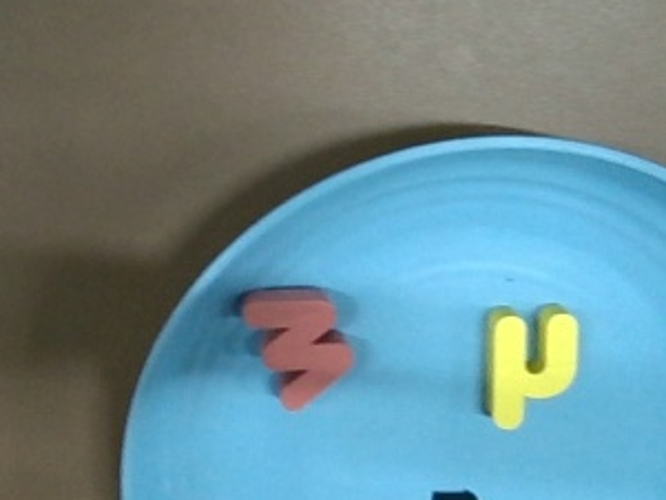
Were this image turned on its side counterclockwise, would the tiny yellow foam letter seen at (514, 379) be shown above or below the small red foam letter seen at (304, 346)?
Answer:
Above
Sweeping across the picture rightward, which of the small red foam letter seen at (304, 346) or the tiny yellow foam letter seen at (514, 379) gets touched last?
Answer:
The tiny yellow foam letter
